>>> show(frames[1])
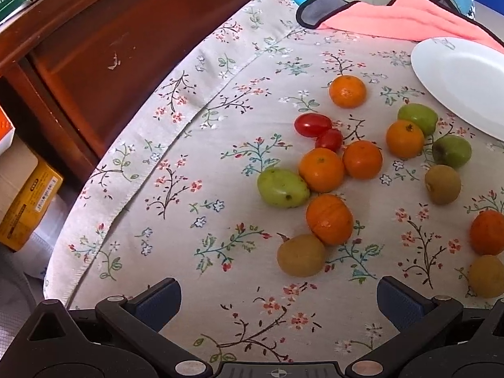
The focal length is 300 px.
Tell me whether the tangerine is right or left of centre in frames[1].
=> right
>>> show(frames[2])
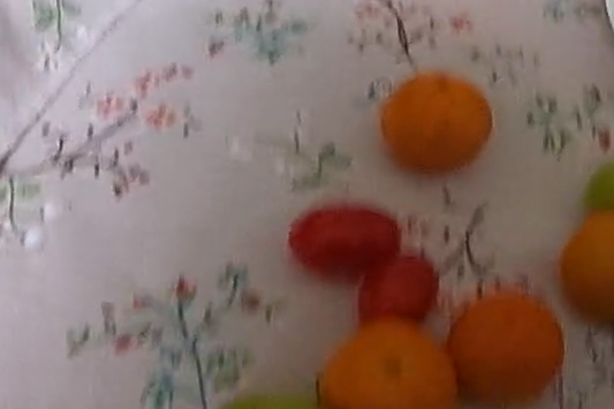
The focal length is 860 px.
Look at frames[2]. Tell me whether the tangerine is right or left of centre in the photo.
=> right
